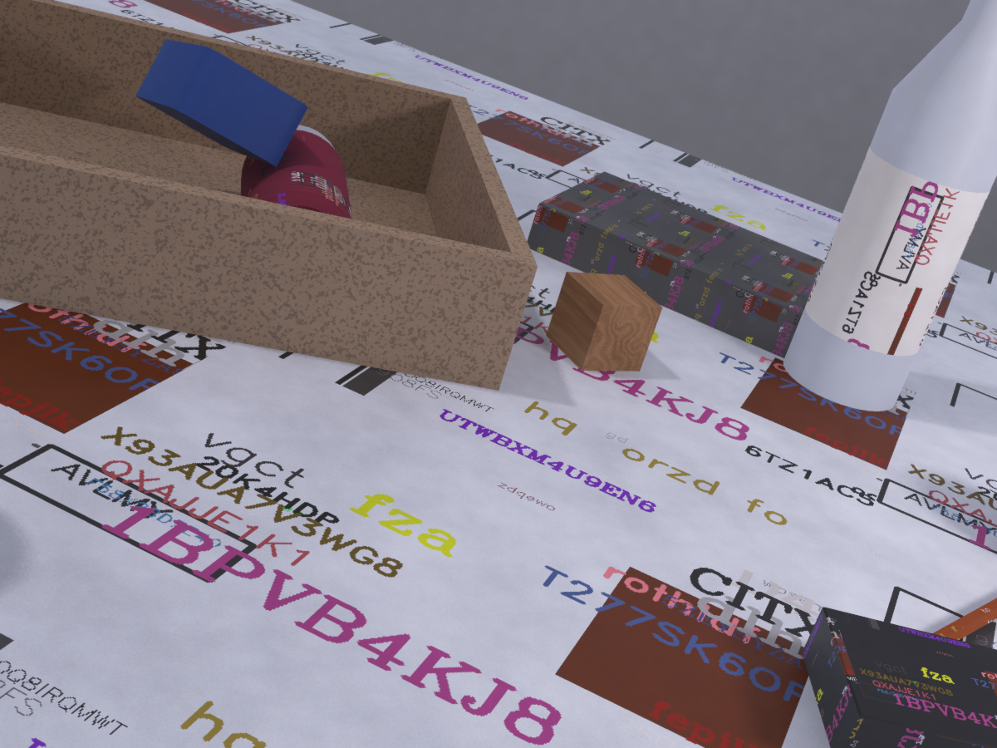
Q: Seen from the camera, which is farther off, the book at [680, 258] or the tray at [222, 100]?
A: book
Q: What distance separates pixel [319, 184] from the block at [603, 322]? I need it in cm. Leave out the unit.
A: 17.9
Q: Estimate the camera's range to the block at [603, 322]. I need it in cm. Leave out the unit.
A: 84.3
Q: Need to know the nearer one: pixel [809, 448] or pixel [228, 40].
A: pixel [809, 448]
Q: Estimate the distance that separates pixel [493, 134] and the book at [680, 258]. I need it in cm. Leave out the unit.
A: 31.7
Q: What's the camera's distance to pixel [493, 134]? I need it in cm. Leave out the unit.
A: 124.5
